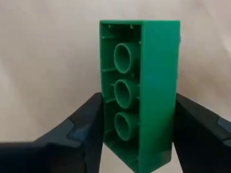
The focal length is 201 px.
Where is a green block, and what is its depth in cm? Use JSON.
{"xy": [142, 91], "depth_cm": 7.7}
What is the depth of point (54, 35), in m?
0.138
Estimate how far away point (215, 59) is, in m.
0.126
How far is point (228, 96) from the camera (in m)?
0.129
